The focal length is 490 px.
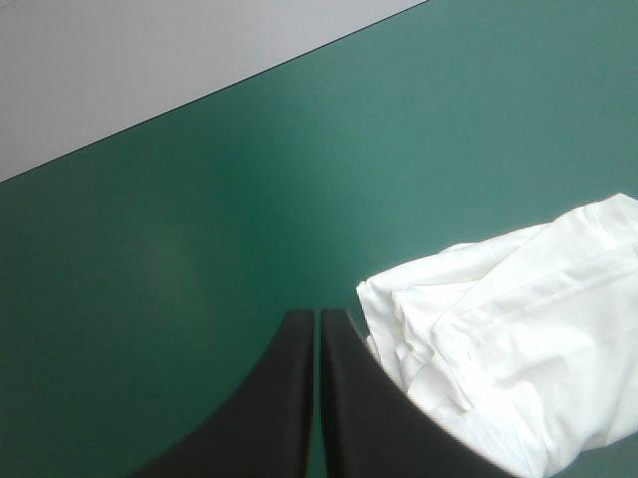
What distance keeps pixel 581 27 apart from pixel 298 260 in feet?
1.227

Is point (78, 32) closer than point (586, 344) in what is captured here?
No

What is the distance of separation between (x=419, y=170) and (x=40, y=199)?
0.437 metres

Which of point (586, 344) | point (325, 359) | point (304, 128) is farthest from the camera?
point (304, 128)

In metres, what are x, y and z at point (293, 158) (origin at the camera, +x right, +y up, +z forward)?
(-0.023, 0.060, 0.526)

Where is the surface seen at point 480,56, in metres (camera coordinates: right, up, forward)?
(0.175, 0.167, 0.523)

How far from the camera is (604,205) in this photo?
42.2cm

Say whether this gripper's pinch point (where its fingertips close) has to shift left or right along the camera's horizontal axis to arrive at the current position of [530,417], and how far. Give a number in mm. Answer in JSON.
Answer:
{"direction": "right", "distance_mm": 152}

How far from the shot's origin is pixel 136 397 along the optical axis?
46.2 centimetres

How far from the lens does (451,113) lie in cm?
50.4

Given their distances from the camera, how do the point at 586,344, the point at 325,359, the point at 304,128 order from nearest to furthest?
the point at 325,359
the point at 586,344
the point at 304,128

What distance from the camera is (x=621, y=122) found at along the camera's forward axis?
18.04 inches

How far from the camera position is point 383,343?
424 millimetres

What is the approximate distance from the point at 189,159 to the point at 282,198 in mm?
127

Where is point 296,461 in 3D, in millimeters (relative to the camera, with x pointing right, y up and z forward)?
(-2, -31, 62)

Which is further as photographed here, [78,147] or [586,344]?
[78,147]

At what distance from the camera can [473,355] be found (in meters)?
0.384

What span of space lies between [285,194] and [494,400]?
0.884 feet

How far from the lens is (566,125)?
0.470 meters

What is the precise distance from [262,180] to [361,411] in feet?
1.505

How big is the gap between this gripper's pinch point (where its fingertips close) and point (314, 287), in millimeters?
345

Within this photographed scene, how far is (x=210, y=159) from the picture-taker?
1.809 ft

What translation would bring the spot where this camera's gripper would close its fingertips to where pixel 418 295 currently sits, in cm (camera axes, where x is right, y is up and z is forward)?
(8.7, -3.8, 30.4)

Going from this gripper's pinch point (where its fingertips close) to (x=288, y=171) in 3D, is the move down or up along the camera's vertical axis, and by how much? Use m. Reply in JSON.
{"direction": "up", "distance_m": 0.077}

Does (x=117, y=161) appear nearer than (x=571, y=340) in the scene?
No

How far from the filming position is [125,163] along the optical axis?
22.73 inches

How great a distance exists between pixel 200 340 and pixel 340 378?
41.1 centimetres
